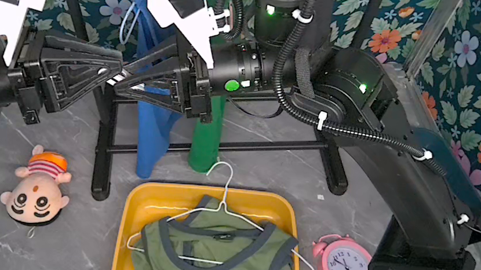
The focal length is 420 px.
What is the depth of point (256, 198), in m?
0.895
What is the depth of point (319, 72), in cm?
42.2
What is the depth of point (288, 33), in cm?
39.3
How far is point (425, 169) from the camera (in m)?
0.431
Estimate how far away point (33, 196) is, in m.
0.882
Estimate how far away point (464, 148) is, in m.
1.060
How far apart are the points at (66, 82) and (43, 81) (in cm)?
5.6
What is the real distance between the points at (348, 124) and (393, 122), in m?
0.054
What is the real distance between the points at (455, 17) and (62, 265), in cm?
111.2
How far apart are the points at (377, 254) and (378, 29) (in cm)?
80.7
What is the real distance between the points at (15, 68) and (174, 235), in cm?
55.9
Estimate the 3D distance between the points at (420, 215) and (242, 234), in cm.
44.0
